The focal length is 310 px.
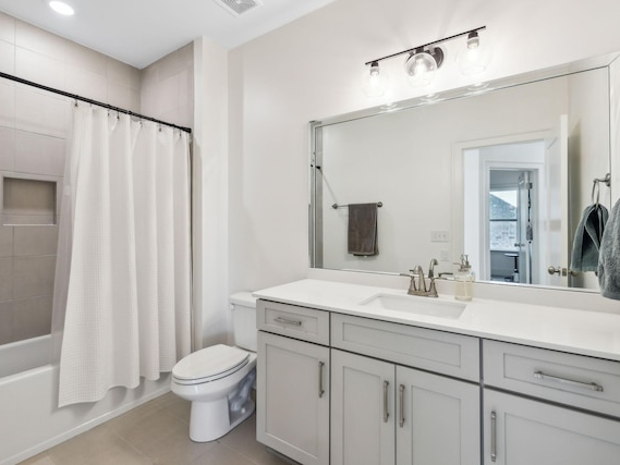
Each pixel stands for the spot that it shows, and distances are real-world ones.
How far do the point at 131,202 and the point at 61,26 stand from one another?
1.45 m

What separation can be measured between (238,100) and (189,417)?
228 cm

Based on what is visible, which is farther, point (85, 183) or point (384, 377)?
point (85, 183)

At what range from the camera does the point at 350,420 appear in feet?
4.27

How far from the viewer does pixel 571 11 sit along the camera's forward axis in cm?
131

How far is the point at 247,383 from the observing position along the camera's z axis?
6.81 ft

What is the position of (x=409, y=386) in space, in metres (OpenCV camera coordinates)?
(0.37, 0.58, 1.17)

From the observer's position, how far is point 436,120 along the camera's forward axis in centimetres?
165

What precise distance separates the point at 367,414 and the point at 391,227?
976mm

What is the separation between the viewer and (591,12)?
1.28 metres

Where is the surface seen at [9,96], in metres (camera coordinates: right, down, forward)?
(-2.07, -0.93, 2.12)

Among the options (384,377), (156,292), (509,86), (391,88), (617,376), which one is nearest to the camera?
(617,376)

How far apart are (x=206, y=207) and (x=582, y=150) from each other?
224 cm

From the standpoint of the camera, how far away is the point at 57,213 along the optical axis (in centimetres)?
238

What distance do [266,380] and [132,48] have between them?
2.71 meters

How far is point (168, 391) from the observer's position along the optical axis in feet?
7.57

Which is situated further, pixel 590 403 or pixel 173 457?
pixel 173 457

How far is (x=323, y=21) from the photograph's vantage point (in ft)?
6.56

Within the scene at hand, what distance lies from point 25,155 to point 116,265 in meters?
1.10

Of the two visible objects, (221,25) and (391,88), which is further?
(221,25)

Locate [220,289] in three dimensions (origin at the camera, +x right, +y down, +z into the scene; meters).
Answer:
(-0.72, 0.46, 2.50)

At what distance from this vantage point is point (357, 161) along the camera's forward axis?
1.94 meters

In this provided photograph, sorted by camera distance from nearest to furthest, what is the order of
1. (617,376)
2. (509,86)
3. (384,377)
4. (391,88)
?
(617,376) → (384,377) → (509,86) → (391,88)
